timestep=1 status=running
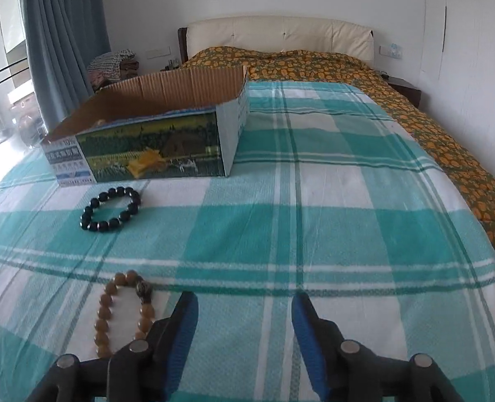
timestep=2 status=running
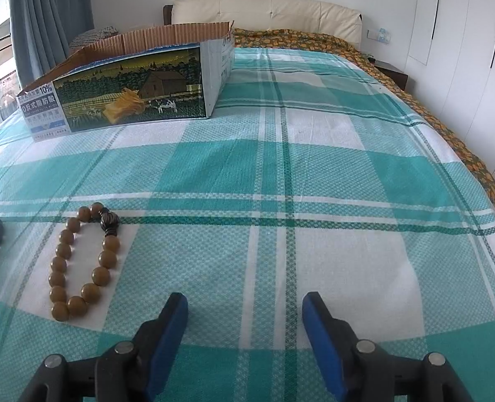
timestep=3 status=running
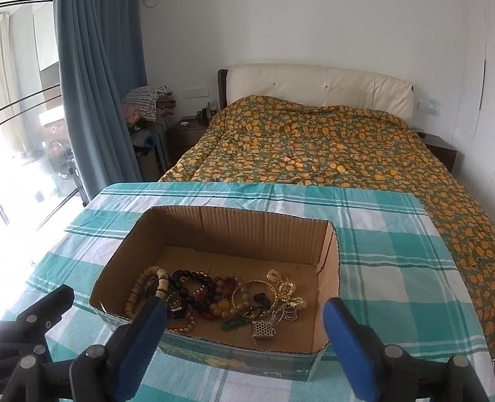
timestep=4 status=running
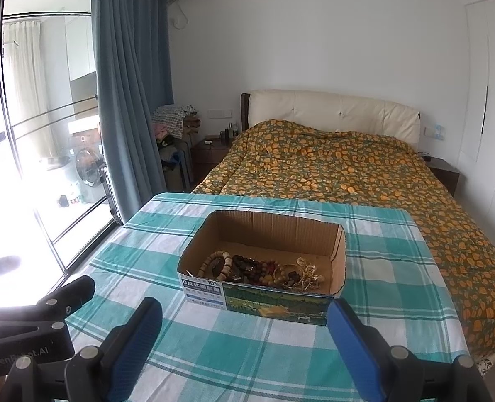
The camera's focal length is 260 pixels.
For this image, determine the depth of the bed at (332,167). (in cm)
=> 181.2 cm
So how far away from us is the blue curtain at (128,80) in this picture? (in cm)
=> 163.1 cm
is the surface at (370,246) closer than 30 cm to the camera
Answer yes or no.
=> no
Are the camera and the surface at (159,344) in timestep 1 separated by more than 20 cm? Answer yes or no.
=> no
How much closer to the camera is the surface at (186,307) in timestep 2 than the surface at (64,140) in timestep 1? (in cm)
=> 15.1 cm
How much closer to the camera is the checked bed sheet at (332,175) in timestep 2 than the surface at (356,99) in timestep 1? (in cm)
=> 31.0 cm
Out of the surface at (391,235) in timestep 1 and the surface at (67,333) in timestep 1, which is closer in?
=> the surface at (67,333) in timestep 1
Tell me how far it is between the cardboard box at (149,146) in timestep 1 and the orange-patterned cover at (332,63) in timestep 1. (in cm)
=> 204.1 cm
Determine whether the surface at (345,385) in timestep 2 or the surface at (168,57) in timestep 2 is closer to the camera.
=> the surface at (345,385) in timestep 2
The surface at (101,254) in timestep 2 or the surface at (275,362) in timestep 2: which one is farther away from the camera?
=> the surface at (101,254) in timestep 2
